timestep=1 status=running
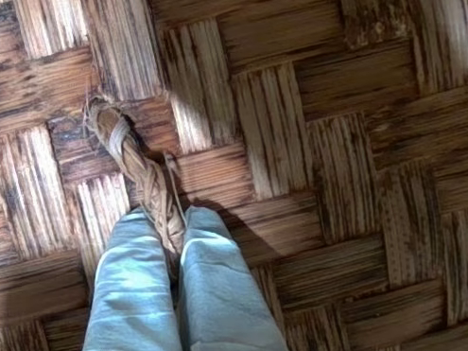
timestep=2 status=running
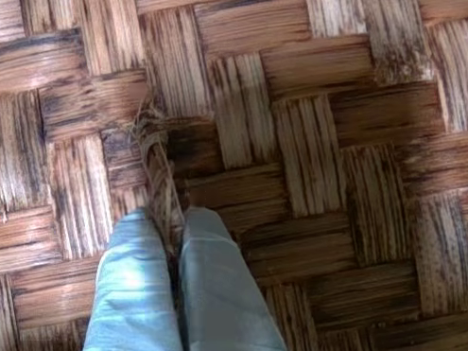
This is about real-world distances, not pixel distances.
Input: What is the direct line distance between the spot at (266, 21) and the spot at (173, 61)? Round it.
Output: 1 in
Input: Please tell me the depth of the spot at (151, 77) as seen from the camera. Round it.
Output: 6 in
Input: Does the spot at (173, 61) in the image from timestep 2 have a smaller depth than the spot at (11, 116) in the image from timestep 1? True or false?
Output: false
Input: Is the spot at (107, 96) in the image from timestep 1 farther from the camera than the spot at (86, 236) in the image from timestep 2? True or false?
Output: false
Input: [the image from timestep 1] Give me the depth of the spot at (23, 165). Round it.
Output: 5 in
